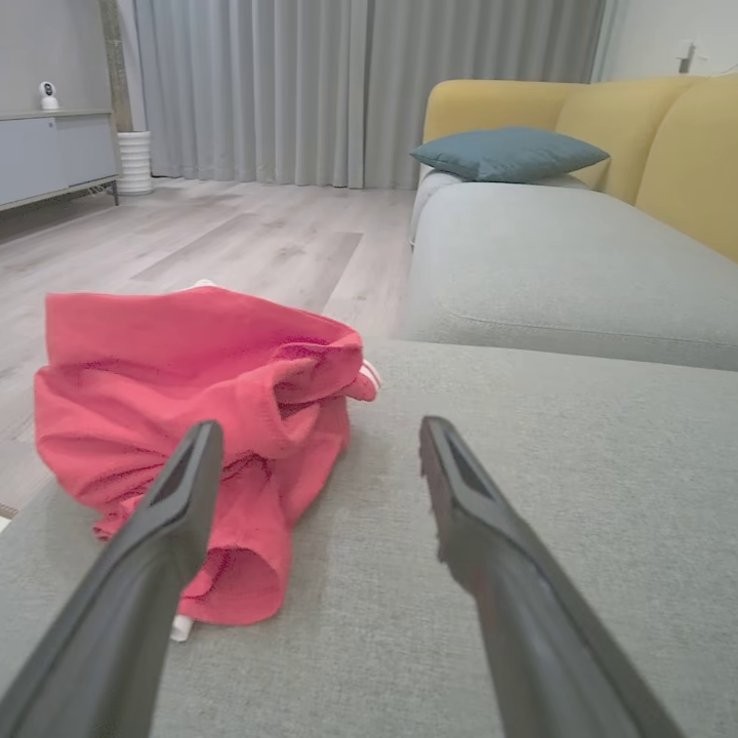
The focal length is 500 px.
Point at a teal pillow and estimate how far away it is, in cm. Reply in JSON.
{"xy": [506, 155], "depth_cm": 156.0}
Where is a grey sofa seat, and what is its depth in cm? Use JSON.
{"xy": [551, 270], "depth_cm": 72.2}
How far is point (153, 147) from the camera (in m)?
3.825
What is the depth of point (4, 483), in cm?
85.1
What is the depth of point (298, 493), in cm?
27.0
